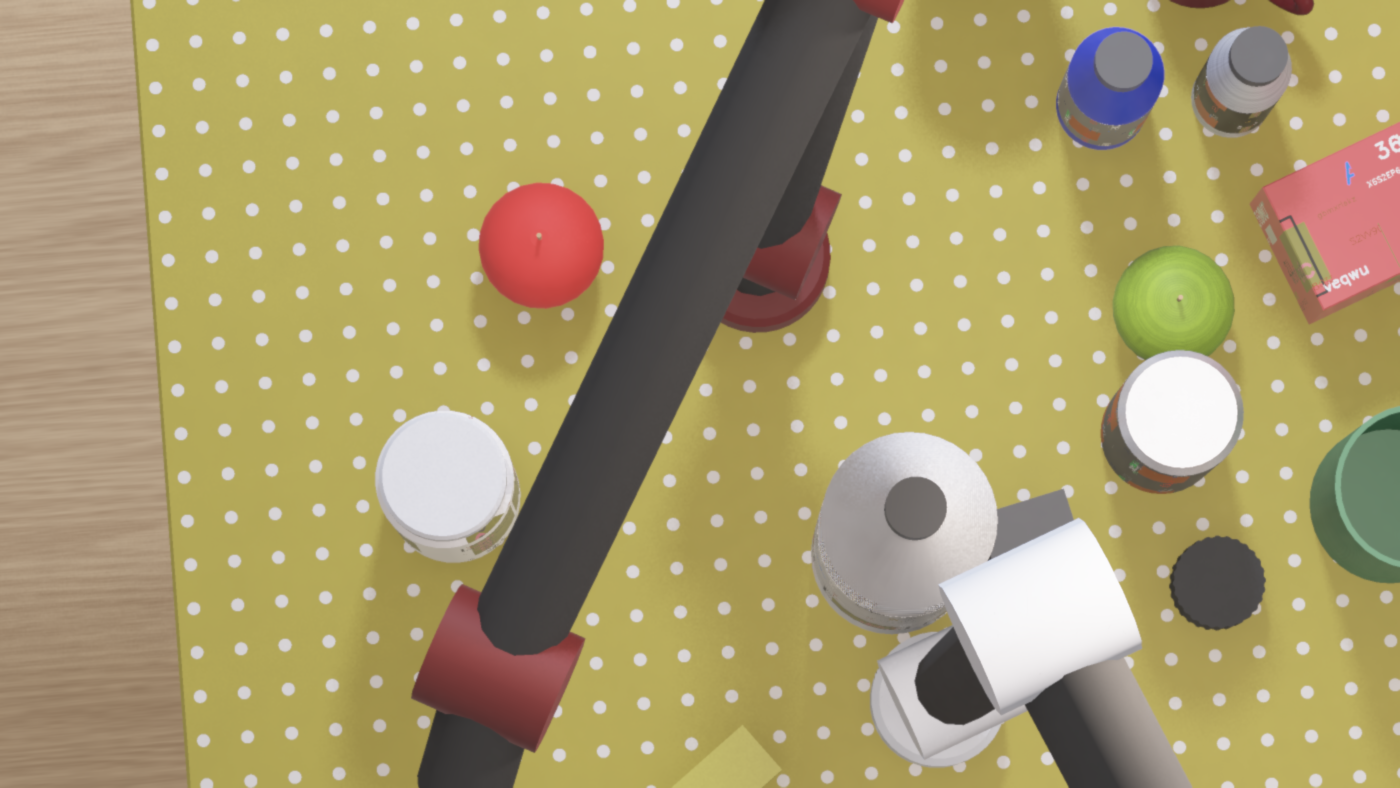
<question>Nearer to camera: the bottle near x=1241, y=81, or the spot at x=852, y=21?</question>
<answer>the spot at x=852, y=21</answer>
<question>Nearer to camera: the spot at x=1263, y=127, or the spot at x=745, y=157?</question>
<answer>the spot at x=745, y=157</answer>
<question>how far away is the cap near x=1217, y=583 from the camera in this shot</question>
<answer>9 feet</answer>
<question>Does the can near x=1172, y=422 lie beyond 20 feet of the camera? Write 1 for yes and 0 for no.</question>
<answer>0</answer>
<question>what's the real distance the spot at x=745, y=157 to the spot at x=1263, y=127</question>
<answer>2 feet</answer>
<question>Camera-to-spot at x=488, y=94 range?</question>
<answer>9 feet</answer>
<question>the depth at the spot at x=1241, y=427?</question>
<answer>9 feet</answer>
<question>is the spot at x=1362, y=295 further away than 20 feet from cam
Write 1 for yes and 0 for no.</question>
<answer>0</answer>
